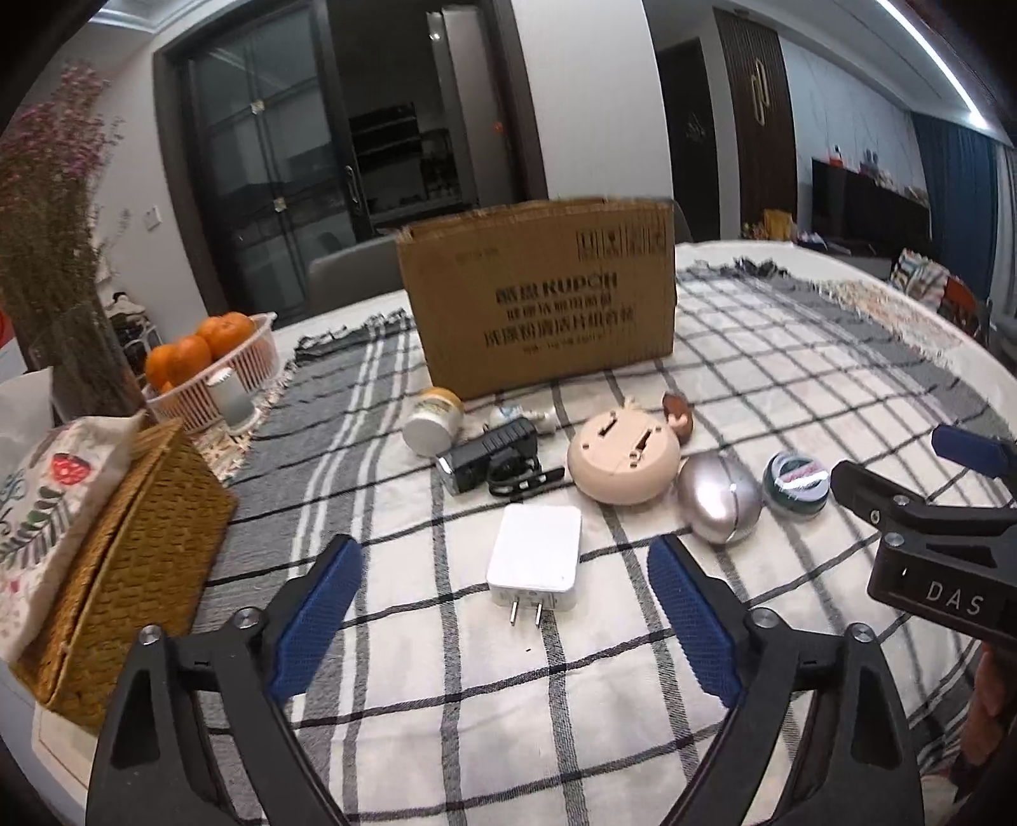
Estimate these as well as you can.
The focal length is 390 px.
Width across the white charger, please. Measure in cm. 4.3 centimeters.
How far off is the white charger @ [534, 557] from the brown cardboard box @ [538, 291], in cm? 20.4 centimeters.
How much distance separates the camera from the white charger, in cm? 18.7 centimeters.
From where this photo was taken, how far away is the brown cardboard box, in cm? 29.5 centimeters.
